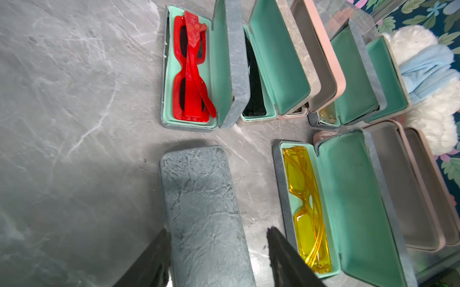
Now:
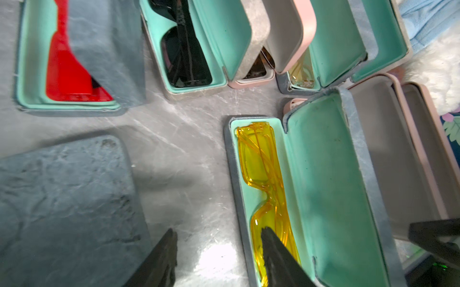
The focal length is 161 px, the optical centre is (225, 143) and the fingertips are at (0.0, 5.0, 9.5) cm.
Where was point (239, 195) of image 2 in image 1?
[286, 198]
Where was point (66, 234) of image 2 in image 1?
[200, 202]
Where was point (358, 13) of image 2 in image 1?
[372, 77]
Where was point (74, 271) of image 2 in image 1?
[204, 226]
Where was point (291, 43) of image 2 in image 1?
[325, 93]
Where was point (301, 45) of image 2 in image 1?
[334, 97]
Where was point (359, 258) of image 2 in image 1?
[376, 253]
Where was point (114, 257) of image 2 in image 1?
[225, 222]
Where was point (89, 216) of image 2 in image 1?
[211, 194]
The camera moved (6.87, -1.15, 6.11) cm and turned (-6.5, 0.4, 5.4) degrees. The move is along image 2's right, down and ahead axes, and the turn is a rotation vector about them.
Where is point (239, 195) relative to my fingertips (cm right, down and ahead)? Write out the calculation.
In image 1: (286, 198)
Lens distortion: small
With the camera's turn undone = (286, 198) rotated by (6.5, -0.4, -5.4) degrees = (287, 173)
Shift in x = 287 - 239 = 48 px
Pixels from centre = 287 - 225 = 62 px
Depth = (focal length * move right - pixels from centre * move ahead) / shift = (161 * 6.87 - 62 * 6.11) / 48 = (1106.07 - 378.82) / 48 = 727.25 / 48 = 15.2 cm
Right of the camera ~ 1.4 cm
Down from the camera ~ 4.6 cm
From the fingertips = (right, down, depth) - fingertips = (1.4, 4.6, 15.2) - (0.0, 5.0, 9.5) = (1.4, -0.4, 5.7) cm
Between the fingers? no
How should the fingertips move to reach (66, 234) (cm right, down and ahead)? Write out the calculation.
In image 1: (200, 202)
Lens distortion: small
With the camera's turn undone = (200, 202) rotated by (6.5, -0.4, -5.4) degrees = (204, 184)
Shift in x = 204 - 66 = 138 px
Pixels from centre = 204 - 225 = -21 px
Depth = (focal length * move right - pixels from centre * move ahead) / shift = (161 * 6.87 - (-21) * 6.11) / 138 = (1106.07 - (-128.31)) / 138 = 1234.38 / 138 = 8.9 cm
Right of the camera ~ -8.8 cm
Down from the camera ~ 4.8 cm
From the fingertips = (right, down, depth) - fingertips = (-8.8, 4.8, 8.9) - (0.0, 5.0, 9.5) = (-8.8, -0.2, -0.6) cm
Between the fingers? no
